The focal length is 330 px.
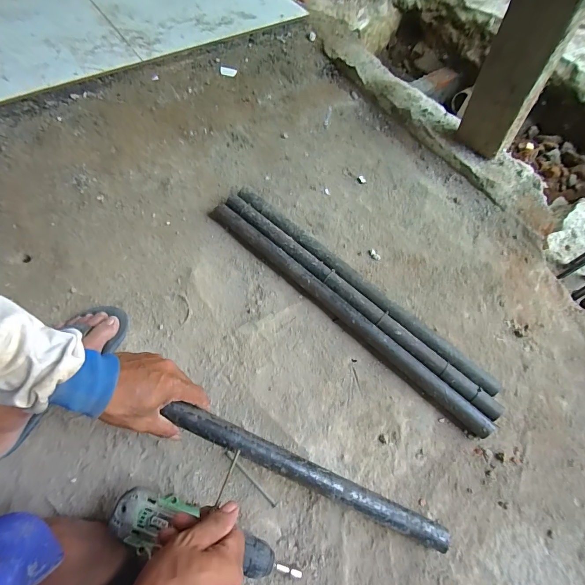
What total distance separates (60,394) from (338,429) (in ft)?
1.193

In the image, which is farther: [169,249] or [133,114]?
[133,114]

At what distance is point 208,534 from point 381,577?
0.267m

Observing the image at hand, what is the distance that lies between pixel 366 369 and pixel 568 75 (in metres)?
1.600

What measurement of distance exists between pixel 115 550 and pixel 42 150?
75.1 centimetres

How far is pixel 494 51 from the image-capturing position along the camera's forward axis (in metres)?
0.645

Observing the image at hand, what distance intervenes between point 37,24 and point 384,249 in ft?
3.259

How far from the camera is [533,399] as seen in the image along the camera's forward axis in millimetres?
536

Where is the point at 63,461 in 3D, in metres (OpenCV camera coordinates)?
(-0.318, 0.234, 0.463)

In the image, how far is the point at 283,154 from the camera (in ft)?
2.517

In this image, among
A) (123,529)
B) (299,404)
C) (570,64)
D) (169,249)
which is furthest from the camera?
(570,64)

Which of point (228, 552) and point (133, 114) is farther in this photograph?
point (133, 114)

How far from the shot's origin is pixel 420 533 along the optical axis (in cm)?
41.3

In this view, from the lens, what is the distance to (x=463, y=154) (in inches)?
29.62

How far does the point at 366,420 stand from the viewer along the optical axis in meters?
0.516

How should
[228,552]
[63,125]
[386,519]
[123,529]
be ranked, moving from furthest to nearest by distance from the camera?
1. [63,125]
2. [386,519]
3. [123,529]
4. [228,552]

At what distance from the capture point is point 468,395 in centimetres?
51.2

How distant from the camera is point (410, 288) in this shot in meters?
0.630

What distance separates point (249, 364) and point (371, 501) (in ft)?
0.833

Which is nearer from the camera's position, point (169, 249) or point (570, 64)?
point (169, 249)

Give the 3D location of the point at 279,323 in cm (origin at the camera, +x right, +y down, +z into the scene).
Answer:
(-2.2, 5.4, 57.1)

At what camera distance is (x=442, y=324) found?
0.590m

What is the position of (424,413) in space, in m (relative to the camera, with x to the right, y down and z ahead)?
(0.207, 0.189, 0.522)
